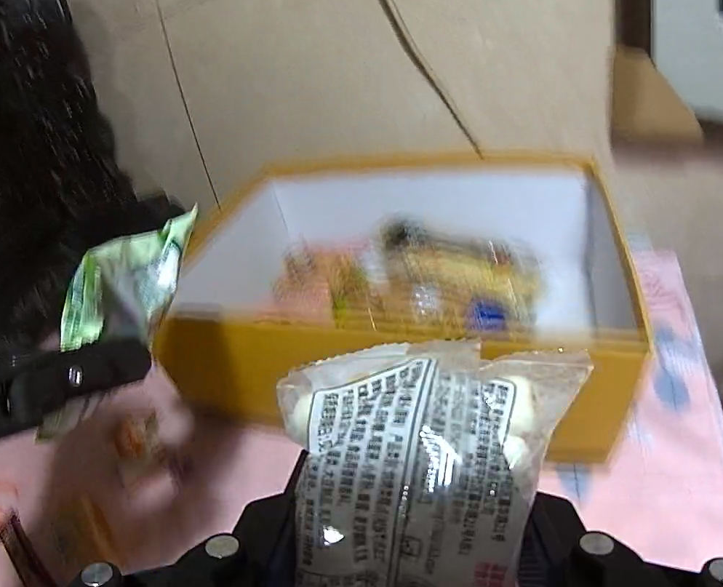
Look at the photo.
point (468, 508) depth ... 3.0 inches
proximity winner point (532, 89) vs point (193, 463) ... point (193, 463)
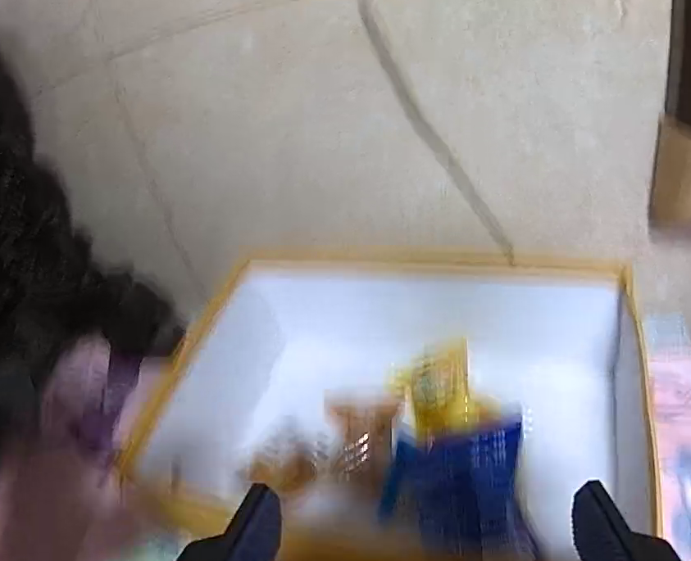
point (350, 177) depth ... 17.5 inches
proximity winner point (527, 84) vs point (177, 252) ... point (527, 84)
